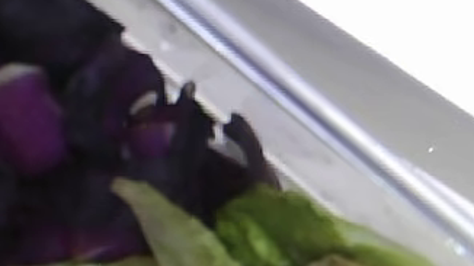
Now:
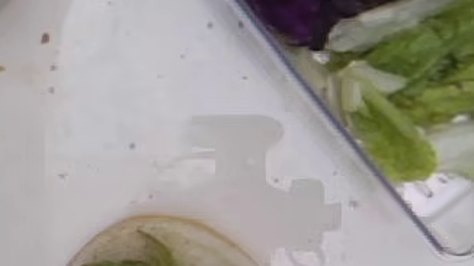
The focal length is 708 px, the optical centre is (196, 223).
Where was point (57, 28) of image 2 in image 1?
out of view
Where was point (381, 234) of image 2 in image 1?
out of view
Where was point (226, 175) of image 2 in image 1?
out of view
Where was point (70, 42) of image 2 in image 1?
out of view
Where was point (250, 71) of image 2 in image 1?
out of view
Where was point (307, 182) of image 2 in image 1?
out of view
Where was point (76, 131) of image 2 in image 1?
out of view
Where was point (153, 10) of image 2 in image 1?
out of view
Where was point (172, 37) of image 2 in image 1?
out of view
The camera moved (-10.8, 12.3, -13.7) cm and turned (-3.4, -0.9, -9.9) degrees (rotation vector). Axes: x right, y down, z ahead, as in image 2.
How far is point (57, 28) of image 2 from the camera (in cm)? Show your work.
Match in image 1: out of view, so can't triangulate
Depth by eye ≈ 29.2 cm
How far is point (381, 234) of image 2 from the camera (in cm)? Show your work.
Match in image 1: out of view, so can't triangulate
Depth by eye ≈ 29.4 cm
